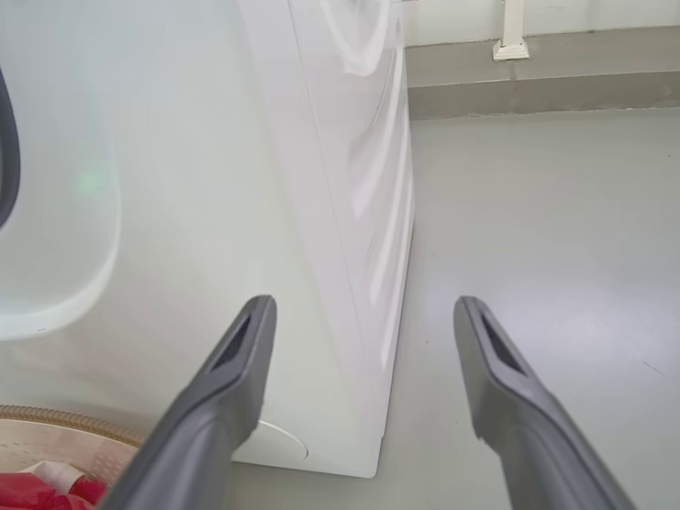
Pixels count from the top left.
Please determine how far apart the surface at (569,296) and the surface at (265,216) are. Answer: Looks like 48.0 cm.
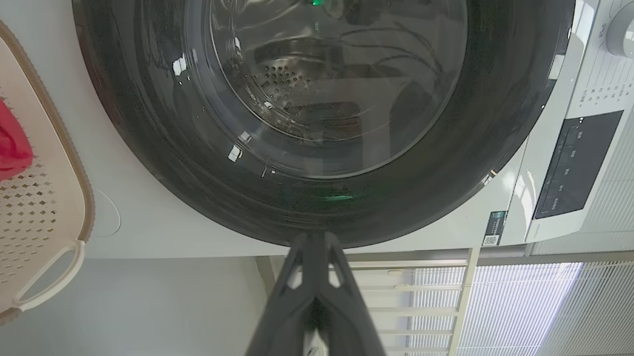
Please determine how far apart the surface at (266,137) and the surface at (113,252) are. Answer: Looks like 32.9 cm.
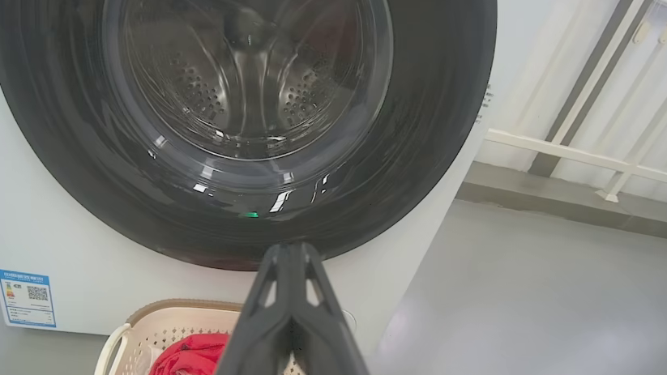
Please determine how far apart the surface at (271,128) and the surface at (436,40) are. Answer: Looks like 20.4 cm.
